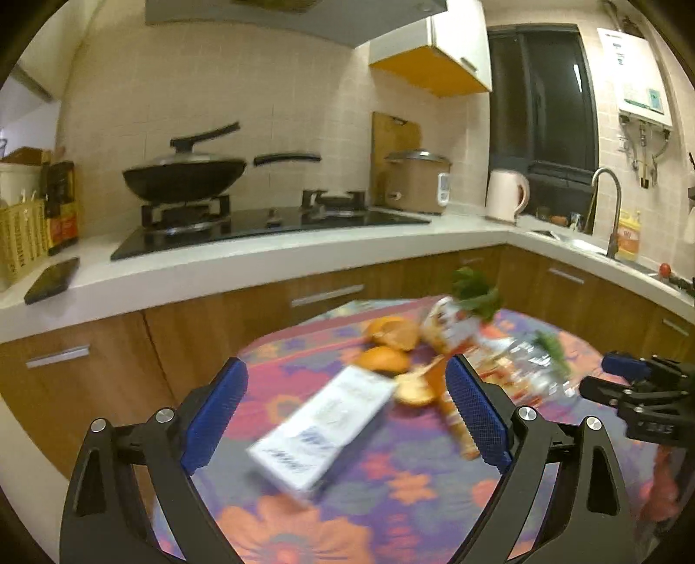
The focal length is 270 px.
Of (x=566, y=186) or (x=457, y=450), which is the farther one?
(x=566, y=186)

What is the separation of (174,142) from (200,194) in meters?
0.158

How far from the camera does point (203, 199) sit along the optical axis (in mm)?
545

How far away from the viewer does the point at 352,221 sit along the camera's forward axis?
597mm

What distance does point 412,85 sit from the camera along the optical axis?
1.085 meters

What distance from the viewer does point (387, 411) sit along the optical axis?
250 mm

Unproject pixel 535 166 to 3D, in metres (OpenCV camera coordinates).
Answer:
(1.082, -0.696, 1.137)

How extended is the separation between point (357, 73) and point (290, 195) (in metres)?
0.657

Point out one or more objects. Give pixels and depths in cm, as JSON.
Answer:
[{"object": "floral worktop", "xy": [403, 498], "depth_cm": 15.9}, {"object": "box", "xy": [319, 431], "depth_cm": 18.7}]

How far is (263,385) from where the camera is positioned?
27.7 centimetres

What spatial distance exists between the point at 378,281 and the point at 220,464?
435 mm

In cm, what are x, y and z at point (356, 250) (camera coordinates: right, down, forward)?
(1.6, -6.5, 46.1)

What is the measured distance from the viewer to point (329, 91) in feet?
2.865

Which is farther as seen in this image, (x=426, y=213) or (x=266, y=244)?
(x=426, y=213)

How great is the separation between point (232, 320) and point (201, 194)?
1.097 ft

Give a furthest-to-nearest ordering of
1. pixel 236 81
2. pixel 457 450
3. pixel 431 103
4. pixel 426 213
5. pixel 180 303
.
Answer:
pixel 431 103, pixel 426 213, pixel 236 81, pixel 180 303, pixel 457 450

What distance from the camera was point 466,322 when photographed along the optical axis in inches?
11.15

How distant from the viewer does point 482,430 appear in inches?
2.85
